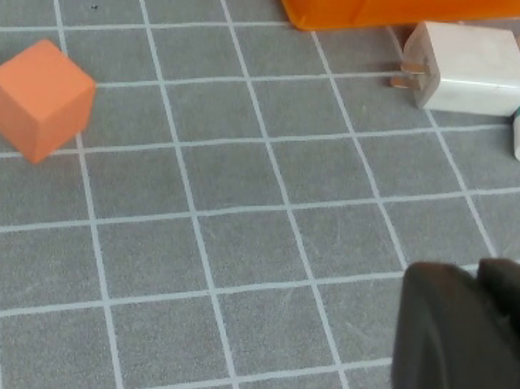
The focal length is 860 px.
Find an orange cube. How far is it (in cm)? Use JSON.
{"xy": [41, 102], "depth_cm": 38.6}
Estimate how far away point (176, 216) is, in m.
0.406
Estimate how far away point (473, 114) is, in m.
0.480
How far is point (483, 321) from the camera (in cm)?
9.2
